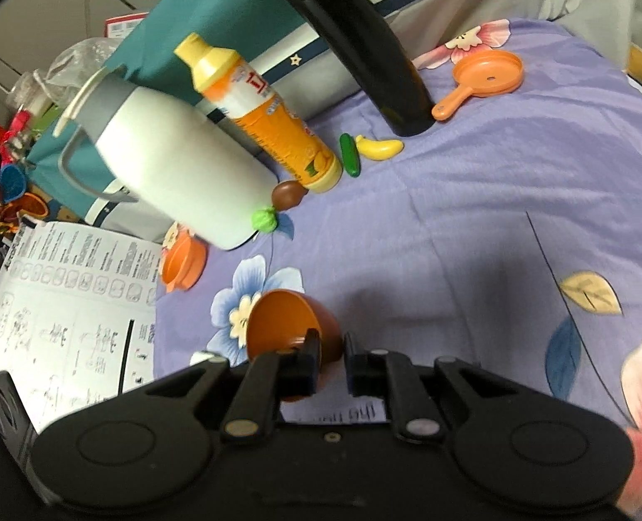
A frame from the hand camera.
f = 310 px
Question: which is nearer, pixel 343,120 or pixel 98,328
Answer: pixel 343,120

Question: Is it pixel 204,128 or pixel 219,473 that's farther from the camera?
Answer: pixel 204,128

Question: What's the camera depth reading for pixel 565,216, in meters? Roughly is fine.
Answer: 0.19m

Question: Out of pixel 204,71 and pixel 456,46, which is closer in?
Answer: pixel 204,71

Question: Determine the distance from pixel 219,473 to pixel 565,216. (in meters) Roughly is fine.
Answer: 0.27m

